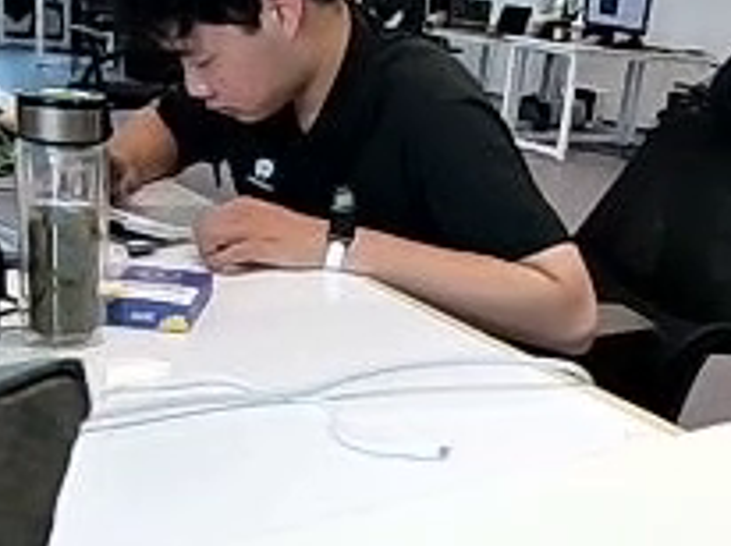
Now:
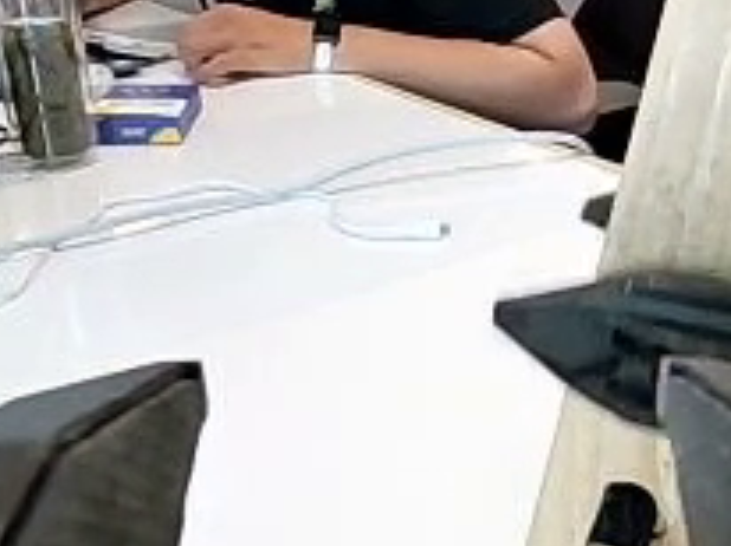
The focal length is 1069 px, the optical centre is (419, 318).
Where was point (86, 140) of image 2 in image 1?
[95, 319]
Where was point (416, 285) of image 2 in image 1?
[413, 508]
